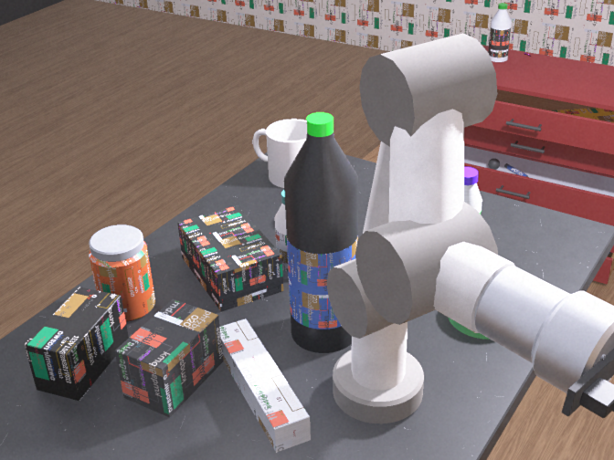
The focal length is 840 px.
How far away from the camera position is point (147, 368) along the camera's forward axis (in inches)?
37.77

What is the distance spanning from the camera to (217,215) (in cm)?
124.5

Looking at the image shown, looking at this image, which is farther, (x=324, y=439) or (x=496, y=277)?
(x=324, y=439)

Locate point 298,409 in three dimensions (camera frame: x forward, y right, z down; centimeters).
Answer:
(94.2, -1.0, 20.2)

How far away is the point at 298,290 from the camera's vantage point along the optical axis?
103.9 cm

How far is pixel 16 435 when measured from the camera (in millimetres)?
970

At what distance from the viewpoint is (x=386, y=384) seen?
96.5cm

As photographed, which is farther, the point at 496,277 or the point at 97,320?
the point at 97,320

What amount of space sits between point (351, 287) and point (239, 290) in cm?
29.8

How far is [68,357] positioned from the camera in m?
0.977

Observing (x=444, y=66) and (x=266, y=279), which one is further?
(x=266, y=279)

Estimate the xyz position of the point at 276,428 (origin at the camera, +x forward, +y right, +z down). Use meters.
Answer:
(0.919, -0.034, 0.218)

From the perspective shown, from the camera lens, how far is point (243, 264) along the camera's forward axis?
3.732 ft

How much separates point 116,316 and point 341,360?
29.4 centimetres

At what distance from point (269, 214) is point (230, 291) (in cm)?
25.4

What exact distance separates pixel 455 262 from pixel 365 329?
24.3cm

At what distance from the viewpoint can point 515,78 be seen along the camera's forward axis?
2691mm
